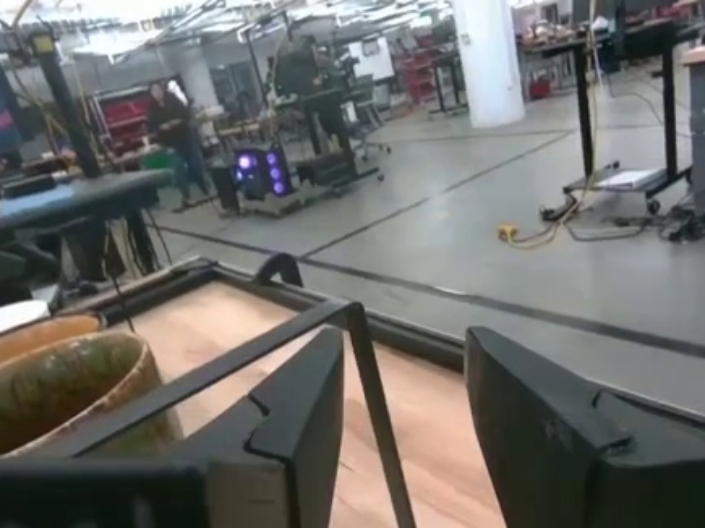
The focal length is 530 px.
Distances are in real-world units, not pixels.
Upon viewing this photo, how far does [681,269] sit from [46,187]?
8.302 ft

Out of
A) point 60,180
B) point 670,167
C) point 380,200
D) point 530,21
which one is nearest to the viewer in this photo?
point 60,180

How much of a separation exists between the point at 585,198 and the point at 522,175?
0.953 metres

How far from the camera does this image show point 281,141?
516.4 cm

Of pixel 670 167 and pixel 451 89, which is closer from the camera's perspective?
pixel 670 167

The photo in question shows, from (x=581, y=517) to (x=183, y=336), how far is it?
62.8 centimetres

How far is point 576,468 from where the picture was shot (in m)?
0.065

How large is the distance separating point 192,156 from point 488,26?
10.952ft

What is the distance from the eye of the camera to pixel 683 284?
2.275 meters

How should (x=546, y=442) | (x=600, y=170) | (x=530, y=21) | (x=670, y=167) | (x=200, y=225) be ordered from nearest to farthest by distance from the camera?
(x=546, y=442), (x=670, y=167), (x=600, y=170), (x=200, y=225), (x=530, y=21)

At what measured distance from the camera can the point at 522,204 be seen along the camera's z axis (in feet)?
12.167

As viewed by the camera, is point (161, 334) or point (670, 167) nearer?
point (161, 334)

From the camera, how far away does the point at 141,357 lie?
0.218m

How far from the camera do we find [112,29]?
4.687 meters

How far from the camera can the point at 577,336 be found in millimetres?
2106

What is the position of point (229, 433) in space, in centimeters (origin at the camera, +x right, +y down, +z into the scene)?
(-1.5, 2.0, 6.3)

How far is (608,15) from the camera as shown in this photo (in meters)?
2.733

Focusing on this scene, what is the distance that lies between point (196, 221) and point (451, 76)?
3275mm

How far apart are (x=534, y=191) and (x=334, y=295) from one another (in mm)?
1865

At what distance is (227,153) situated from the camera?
17.048ft

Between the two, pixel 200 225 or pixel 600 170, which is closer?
pixel 600 170

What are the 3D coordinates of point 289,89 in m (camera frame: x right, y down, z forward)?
(-0.606, -1.668, 5.003)

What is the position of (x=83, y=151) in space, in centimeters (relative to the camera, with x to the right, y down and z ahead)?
(-76.5, -32.1, 148.4)
